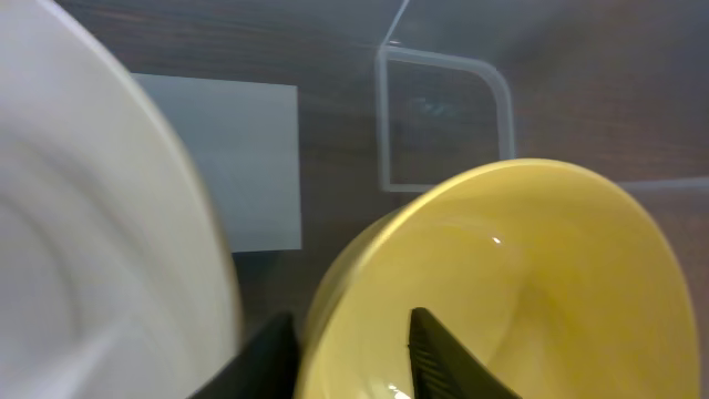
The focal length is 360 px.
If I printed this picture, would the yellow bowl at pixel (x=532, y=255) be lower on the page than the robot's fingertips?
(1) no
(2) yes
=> 1
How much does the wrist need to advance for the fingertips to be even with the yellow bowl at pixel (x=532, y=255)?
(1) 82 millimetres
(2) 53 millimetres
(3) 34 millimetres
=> 3
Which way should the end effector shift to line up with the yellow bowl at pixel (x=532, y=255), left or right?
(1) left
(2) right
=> 2
